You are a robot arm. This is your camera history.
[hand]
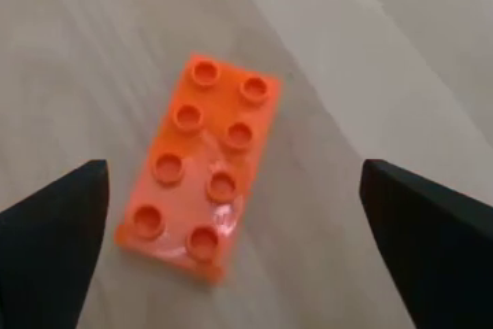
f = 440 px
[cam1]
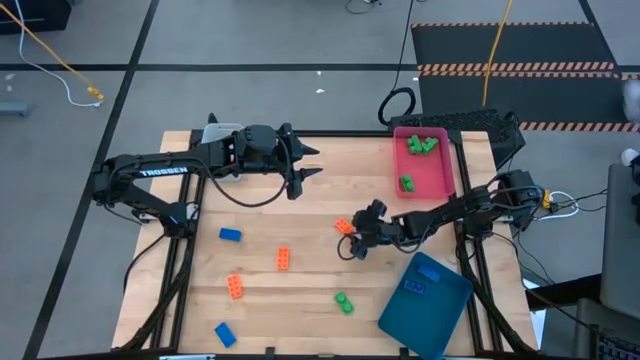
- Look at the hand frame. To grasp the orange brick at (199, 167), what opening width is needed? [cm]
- 3.3 centimeters
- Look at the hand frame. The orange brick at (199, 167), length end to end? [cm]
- 6.5 centimeters
